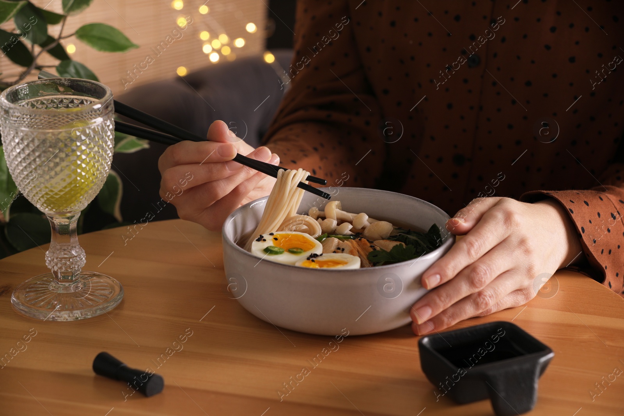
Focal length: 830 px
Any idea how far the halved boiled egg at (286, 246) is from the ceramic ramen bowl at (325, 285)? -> 8.0 centimeters
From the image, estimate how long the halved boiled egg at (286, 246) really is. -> 5.1 centimeters
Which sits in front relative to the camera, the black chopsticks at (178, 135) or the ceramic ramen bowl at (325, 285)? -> the ceramic ramen bowl
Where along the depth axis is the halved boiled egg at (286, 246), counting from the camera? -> 60.6 centimeters
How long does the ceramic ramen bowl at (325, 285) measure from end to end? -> 15.2 centimeters
